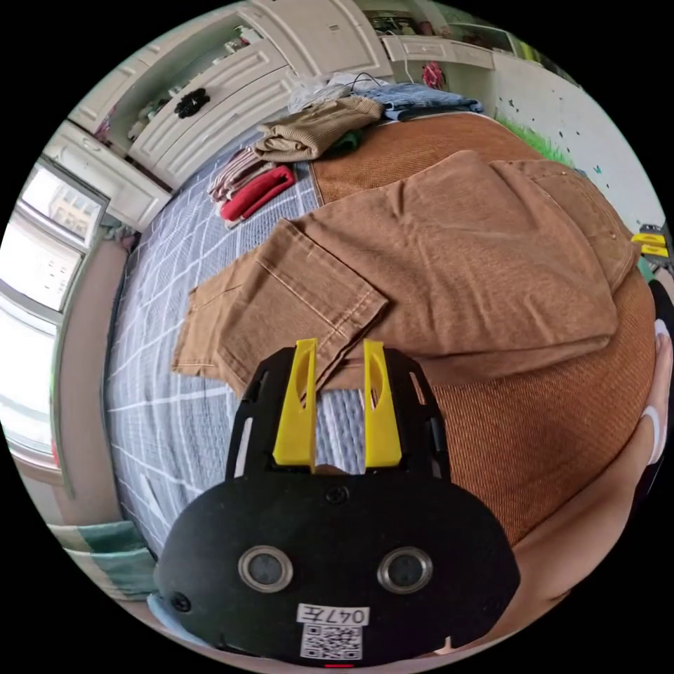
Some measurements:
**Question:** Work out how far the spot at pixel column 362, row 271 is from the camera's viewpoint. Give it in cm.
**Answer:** Approximately 32.4cm

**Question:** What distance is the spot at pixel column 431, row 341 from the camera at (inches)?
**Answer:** Approximately 12.0in

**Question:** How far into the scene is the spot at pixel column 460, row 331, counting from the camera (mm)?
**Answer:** Approximately 278mm

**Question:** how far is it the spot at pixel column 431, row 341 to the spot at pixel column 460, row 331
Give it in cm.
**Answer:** Approximately 5.1cm

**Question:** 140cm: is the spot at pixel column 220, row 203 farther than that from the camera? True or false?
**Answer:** False

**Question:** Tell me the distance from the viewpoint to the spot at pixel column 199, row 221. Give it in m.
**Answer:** Approximately 0.876m

